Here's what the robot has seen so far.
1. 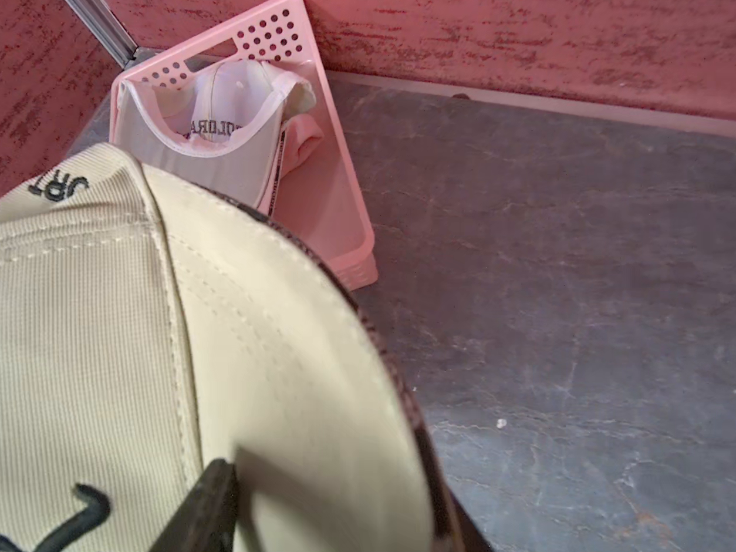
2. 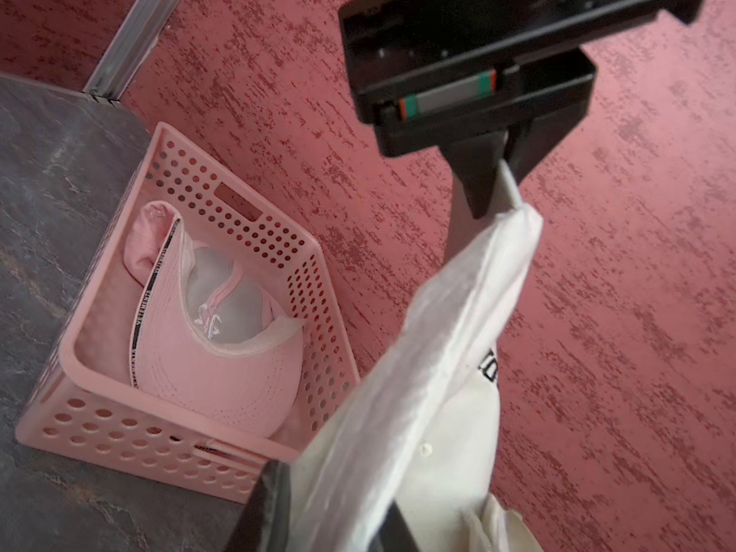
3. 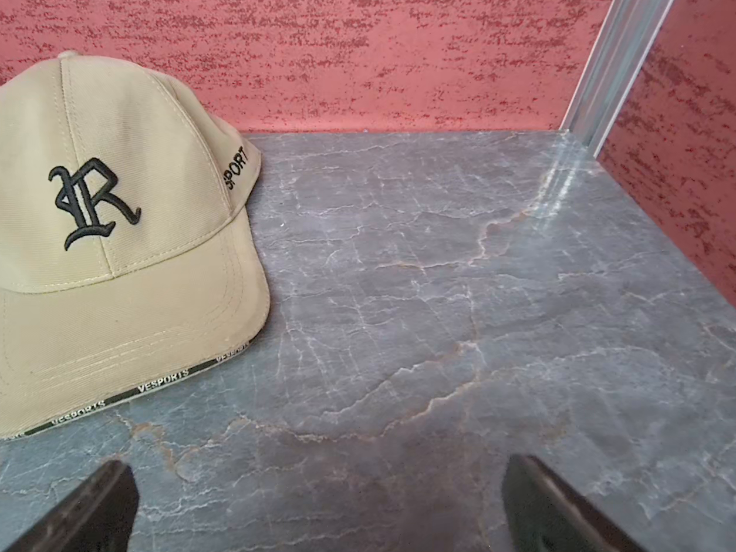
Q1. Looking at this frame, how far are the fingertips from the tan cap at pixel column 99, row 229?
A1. 18.4 centimeters

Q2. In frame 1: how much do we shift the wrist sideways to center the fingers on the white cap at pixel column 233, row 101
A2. left: 9.8 centimeters

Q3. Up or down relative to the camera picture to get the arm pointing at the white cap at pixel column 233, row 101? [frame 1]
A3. up

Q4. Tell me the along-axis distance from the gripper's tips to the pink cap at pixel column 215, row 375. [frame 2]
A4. 19.5 centimeters

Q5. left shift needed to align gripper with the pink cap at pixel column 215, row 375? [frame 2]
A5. yes

